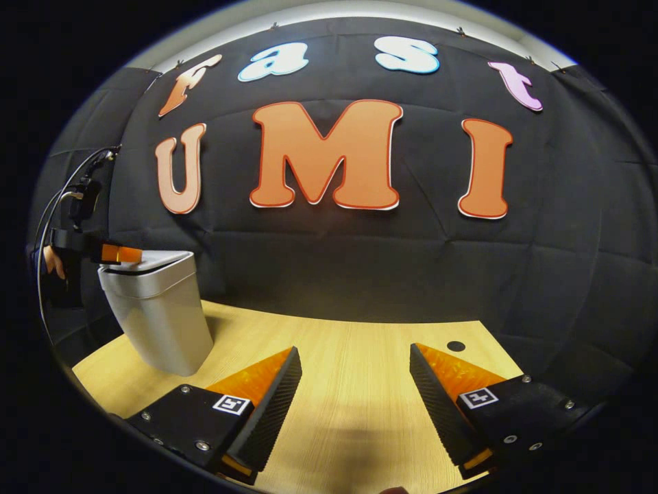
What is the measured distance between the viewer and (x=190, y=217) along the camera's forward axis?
557 mm

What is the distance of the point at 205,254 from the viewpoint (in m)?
0.591

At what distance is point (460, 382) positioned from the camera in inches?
2.91

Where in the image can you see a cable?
[62,199]

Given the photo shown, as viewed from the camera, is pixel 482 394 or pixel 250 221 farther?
pixel 250 221

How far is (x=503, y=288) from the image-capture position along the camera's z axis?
19.34 inches

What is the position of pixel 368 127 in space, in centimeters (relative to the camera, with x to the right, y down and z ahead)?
(8.2, -30.3, 41.8)

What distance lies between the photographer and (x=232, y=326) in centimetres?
58.6

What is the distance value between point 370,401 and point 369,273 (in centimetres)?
34.6

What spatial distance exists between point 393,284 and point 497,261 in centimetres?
31.1

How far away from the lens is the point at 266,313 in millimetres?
668

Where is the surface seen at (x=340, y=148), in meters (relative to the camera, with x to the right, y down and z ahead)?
(0.021, -0.248, 0.442)

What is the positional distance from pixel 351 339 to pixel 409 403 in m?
0.266

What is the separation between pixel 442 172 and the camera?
16.85 inches

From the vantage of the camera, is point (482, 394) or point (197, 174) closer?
point (482, 394)

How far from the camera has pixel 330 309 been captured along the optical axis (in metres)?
0.598

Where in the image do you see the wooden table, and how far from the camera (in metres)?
(346, 357), 0.480 metres

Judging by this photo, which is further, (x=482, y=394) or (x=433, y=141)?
(x=433, y=141)

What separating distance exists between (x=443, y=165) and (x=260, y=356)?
0.689 metres
